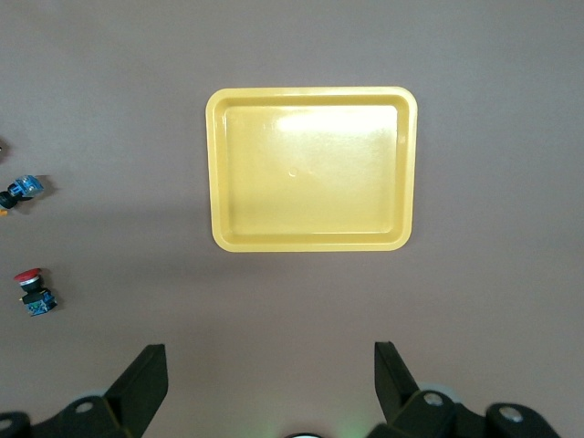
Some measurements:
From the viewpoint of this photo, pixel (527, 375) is 662 mm away.
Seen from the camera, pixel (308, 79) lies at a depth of 569 mm.
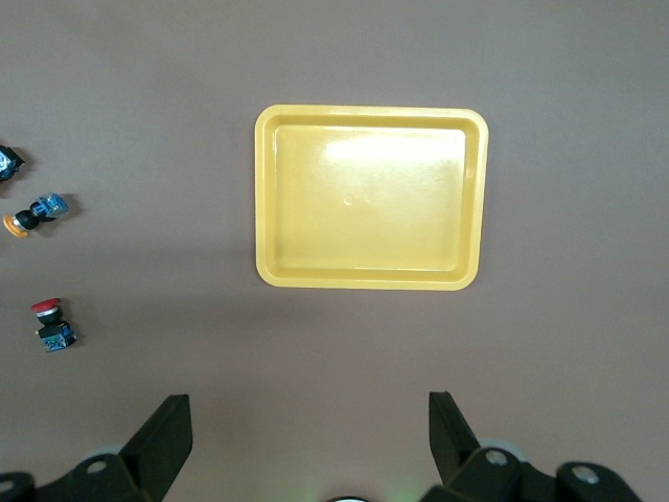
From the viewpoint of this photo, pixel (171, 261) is 637 mm away.
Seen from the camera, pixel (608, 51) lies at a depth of 574 mm.
